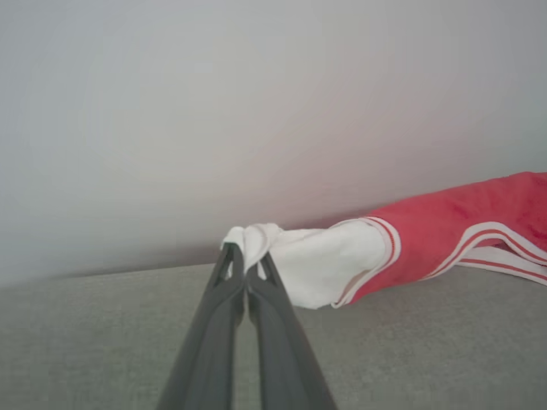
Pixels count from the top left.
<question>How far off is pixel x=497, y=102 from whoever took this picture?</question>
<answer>about 11.4 in</answer>
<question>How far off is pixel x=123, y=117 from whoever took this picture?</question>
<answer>about 8.9 in</answer>
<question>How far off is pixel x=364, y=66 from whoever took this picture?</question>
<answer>about 9.1 in</answer>
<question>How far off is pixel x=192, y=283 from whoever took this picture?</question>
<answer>about 8.9 in</answer>
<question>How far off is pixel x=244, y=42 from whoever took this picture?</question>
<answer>about 7.9 in</answer>
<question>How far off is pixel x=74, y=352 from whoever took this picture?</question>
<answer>about 7.0 in</answer>
